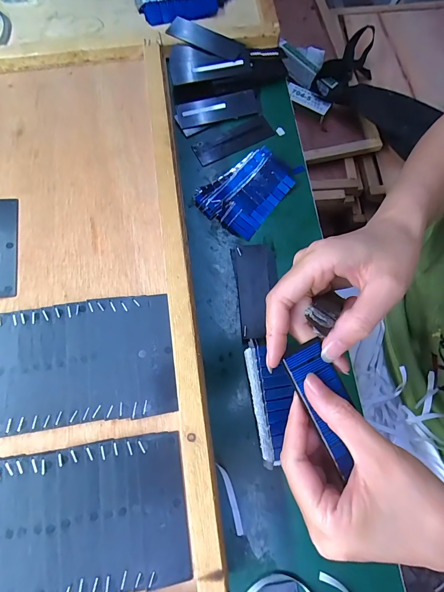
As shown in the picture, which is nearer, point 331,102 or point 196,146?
point 196,146

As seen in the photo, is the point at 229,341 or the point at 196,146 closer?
the point at 229,341

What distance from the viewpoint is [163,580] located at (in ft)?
0.685

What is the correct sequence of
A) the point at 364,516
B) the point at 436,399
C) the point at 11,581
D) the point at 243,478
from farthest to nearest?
the point at 436,399, the point at 243,478, the point at 11,581, the point at 364,516

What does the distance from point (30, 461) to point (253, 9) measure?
1.764 feet

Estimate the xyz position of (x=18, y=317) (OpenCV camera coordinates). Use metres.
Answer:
(-0.160, 0.017, 0.254)

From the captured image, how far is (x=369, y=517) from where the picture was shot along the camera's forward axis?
160 millimetres

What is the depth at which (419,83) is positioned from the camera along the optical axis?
694 mm

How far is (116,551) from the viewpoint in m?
0.212

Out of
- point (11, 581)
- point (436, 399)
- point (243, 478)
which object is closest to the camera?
point (11, 581)

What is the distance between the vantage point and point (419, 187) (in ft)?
0.776

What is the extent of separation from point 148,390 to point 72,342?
0.070 meters

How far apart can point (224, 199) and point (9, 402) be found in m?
0.257

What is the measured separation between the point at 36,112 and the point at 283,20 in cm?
66.0

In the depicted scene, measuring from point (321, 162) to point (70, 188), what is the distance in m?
0.475

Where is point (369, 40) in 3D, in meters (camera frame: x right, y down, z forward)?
(0.286, -0.495, 0.602)

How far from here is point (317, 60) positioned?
0.602 m

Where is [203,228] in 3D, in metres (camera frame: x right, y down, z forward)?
(-0.019, -0.070, 0.329)

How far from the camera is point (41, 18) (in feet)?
1.318

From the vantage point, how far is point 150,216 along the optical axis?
0.924ft

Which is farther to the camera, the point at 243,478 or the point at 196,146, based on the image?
the point at 196,146

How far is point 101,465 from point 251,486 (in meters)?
0.126

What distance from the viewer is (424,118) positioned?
22.27 inches
